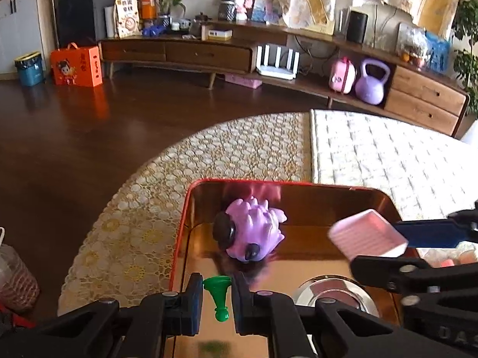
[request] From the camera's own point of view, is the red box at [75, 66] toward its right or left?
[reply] left
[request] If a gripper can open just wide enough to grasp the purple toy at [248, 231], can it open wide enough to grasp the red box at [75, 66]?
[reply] no
